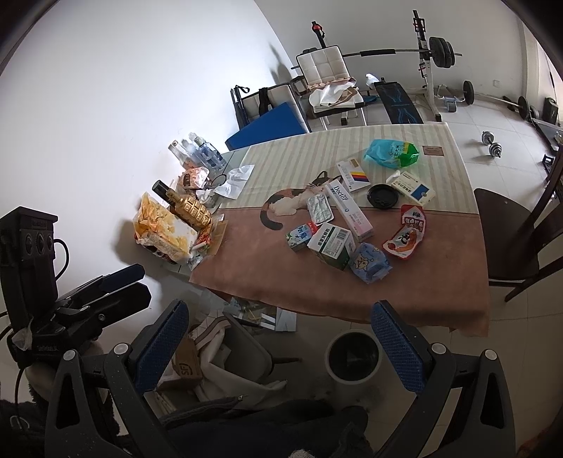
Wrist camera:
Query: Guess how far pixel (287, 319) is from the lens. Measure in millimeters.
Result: It's roughly 1253 mm from the lens.
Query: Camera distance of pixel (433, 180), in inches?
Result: Around 21.1 in.
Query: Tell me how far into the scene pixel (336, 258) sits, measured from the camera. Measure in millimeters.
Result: Around 488 mm.
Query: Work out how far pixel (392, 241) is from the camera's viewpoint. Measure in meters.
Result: It's about 0.514 m away.
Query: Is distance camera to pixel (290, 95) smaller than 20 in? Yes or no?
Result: No
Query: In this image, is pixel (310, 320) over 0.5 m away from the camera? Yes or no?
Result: Yes
